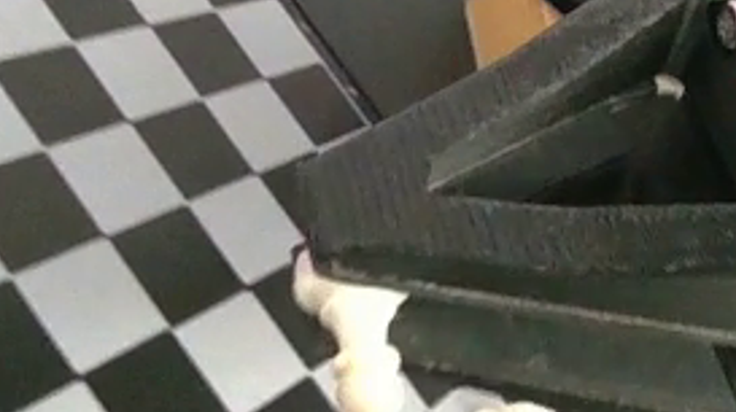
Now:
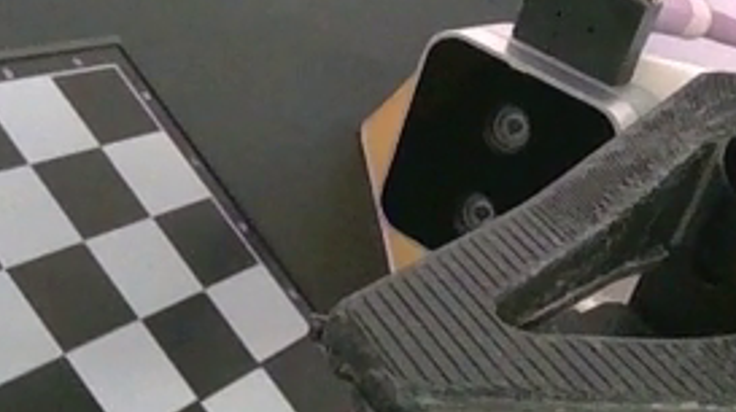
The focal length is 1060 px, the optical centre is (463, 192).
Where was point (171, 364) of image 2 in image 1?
[286, 217]
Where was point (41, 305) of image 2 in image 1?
[164, 156]
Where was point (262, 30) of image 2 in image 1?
out of view
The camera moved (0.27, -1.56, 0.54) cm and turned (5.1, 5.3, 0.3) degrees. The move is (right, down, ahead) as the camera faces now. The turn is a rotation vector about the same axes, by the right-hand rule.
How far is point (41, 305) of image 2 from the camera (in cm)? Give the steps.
Same point in image 1: (164, 156)
Lens distortion: small
Corrected for the turn = (164, 156) rotated by (-5.1, -5.3, -0.3) degrees = (55, 253)
Disparity in y = 253 - 305 = -52 px
Pixels from centre = 253 - 192 = 61 px
Depth = (focal length · move down - pixels from centre · move ahead) / disparity = (1060 · (-1.56) - 61 · 0.54) / (-52) = (-1653.6 - 32.94) / (-52) = -1686.54 / (-52) = 32.4 cm
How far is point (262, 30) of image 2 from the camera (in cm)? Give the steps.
Same point in image 1: out of view, so can't triangulate
Estimated depth ≈ 51.4 cm
